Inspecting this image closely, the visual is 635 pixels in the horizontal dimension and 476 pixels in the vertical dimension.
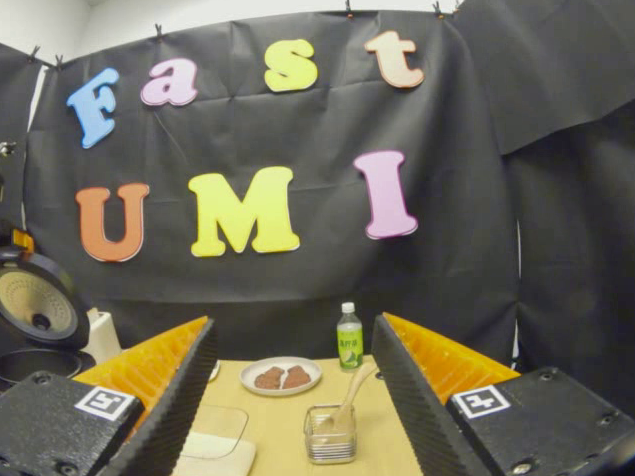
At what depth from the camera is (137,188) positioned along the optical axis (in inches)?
37.69

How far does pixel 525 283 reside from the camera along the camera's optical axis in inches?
35.17

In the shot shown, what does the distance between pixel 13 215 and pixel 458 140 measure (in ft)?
5.427

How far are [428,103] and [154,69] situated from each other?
102.3 centimetres

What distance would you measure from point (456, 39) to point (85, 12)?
2.551 metres

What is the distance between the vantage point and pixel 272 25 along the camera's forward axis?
3.137 ft

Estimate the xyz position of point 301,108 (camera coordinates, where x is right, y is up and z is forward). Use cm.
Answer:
(-4.7, 48.4, 98.1)

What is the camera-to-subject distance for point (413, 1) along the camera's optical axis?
97.6cm

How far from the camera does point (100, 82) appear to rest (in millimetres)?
906

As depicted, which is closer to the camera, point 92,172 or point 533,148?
point 533,148

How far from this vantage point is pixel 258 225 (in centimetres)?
98.7

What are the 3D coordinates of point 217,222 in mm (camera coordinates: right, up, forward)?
(-317, 52, 983)

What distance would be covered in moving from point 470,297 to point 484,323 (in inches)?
5.17

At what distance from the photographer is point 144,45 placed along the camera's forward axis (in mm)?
928

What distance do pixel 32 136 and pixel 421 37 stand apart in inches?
64.90

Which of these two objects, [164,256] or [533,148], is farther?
[164,256]

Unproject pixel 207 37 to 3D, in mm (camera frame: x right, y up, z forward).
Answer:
(-409, 863, 942)

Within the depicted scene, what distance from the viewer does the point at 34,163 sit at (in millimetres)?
852

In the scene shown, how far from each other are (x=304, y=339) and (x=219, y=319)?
27.5 centimetres

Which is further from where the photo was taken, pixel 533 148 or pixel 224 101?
pixel 224 101

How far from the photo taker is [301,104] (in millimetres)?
979
